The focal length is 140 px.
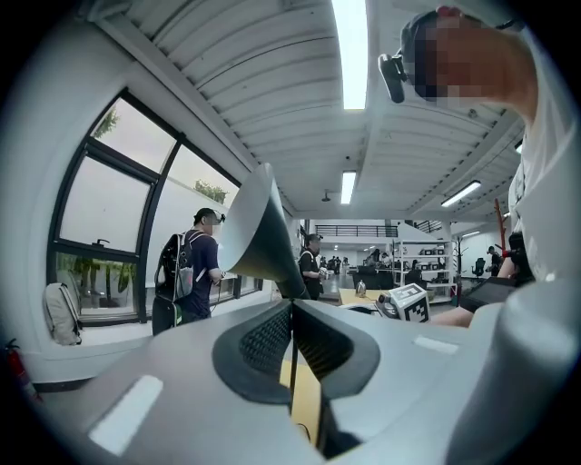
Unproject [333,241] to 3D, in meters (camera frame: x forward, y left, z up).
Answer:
(4.955, -1.635, -0.356)

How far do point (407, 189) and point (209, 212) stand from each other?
377.8 cm

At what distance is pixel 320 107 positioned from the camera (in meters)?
1.244

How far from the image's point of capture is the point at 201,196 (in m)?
1.762

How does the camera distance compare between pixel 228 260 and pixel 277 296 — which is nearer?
pixel 228 260

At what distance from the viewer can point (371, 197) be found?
10.390 ft

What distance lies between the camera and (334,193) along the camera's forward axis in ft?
10.703

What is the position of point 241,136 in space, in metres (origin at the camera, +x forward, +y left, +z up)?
(1.744, 0.711, 1.417)

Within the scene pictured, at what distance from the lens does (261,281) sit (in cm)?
329.1

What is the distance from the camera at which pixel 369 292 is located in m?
1.897

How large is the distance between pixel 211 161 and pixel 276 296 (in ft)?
9.803

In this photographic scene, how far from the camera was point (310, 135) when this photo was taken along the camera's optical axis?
169.3 cm

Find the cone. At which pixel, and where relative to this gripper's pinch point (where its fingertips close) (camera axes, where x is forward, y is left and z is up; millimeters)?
(258,237), offset (17, 38, 48)

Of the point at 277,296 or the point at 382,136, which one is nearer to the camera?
the point at 382,136

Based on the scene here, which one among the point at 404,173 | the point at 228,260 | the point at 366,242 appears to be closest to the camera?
the point at 228,260

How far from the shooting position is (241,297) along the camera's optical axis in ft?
8.230

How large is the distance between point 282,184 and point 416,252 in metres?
4.450

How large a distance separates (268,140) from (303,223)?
3.678 meters
